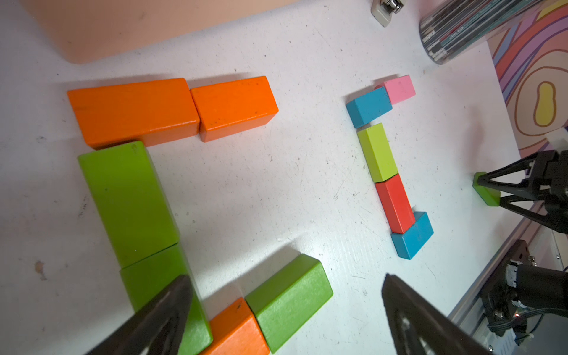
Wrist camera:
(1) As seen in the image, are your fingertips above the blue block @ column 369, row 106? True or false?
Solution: False.
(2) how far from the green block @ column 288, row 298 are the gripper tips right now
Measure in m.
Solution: Distance is 0.055 m.
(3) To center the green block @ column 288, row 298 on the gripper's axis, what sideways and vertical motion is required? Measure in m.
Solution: Aligning the claw with the green block @ column 288, row 298 in the gripper's frame takes 0.003 m to the right and 0.049 m down.
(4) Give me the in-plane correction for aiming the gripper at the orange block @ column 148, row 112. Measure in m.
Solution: Adjust 0.080 m to the left and 0.066 m up.
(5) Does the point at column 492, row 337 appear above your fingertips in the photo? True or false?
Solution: False.
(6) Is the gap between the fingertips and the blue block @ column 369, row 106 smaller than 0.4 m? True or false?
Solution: true
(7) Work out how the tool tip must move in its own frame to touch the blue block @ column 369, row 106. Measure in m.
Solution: In the end effector's own frame, reaching the blue block @ column 369, row 106 takes a move of 0.097 m to the right, 0.050 m up and 0.172 m forward.
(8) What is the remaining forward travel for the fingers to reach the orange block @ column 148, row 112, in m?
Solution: 0.057 m forward.
